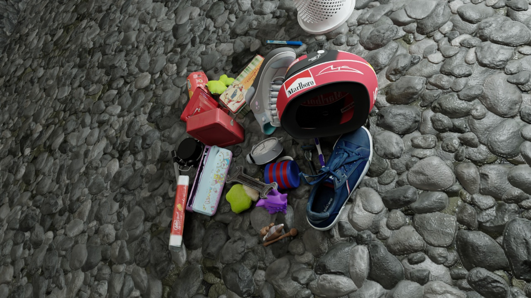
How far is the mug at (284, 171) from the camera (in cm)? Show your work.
Edge pixels: (263, 172), (300, 172)
True span parallel to the image plane ≈ 10.2 cm
Apparent span = 300 - 263 = 37 px
Focal length ≈ 380 px
Distance from the camera = focal length · true span / apparent span = 380 · 10.2 / 37 = 104.8 cm
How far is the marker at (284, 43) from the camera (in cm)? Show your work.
Edge pixels: (266, 42), (302, 43)
True span parallel to the image plane ≈ 12.4 cm
Apparent span = √((302 - 266)² + (43 - 42)²) = 36 px
Distance from the camera = focal length · true span / apparent span = 380 · 12.4 / 36 = 130.9 cm
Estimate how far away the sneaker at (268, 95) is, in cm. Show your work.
Edge pixels: (285, 47), (265, 134)
True span parallel to the image plane ≈ 26.1 cm
Apparent span = √((285 - 265)² + (134 - 47)²) = 89 px
Distance from the camera = focal length · true span / apparent span = 380 · 26.1 / 89 = 111.4 cm
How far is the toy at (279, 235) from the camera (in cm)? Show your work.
Edge pixels: (262, 242), (297, 230)
True span parallel to the image plane ≈ 9.8 cm
Apparent span = √((297 - 262)² + (242 - 230)²) = 37 px
Distance from the camera = focal length · true span / apparent span = 380 · 9.8 / 37 = 100.6 cm
